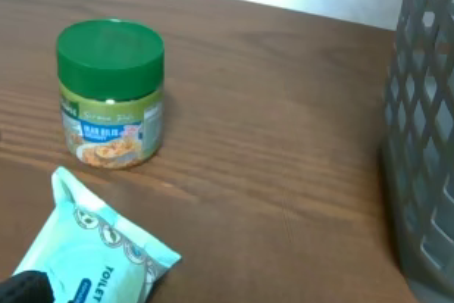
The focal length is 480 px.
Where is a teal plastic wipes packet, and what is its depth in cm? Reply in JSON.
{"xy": [103, 261], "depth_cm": 22.4}
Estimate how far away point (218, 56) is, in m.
0.48
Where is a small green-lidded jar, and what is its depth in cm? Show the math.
Location: (110, 50)
Opposite edges: (110, 19), (110, 168)
Size in pixels = 168 − 19 = 149 px
True size ≈ 10.0 cm
Distance = focal length × true size / size in pixels = 480 × 10.0 / 149 = 32.2 cm
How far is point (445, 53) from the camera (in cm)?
24.6
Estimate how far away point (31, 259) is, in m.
0.20
